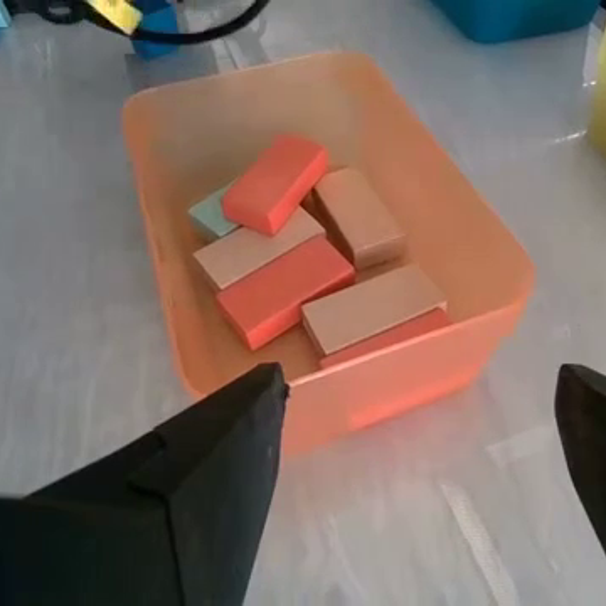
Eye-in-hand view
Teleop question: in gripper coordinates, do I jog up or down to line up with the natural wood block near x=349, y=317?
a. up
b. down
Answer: b
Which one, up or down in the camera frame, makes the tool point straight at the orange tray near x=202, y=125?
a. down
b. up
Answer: b
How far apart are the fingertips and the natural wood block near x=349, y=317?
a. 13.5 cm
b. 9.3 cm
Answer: a
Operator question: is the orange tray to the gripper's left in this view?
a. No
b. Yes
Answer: b
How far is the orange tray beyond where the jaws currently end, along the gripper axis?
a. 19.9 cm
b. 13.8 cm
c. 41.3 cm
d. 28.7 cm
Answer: a
